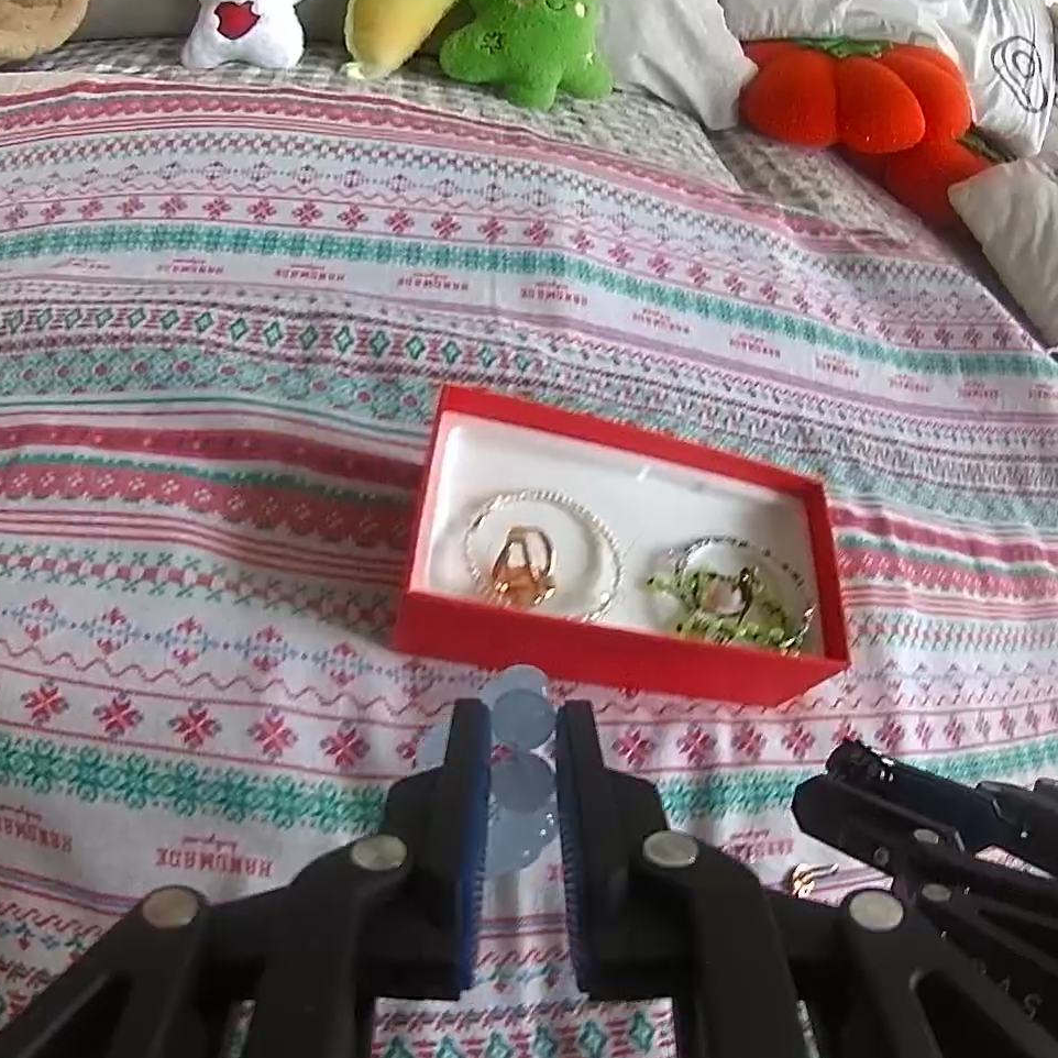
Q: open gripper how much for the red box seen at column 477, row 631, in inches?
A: 4.3 inches
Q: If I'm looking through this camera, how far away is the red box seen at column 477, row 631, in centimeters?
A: 24.0 centimeters
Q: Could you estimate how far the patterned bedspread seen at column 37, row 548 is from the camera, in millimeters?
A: 225 millimeters
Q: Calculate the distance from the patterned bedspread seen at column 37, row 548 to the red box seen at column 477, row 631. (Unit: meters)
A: 0.183 meters
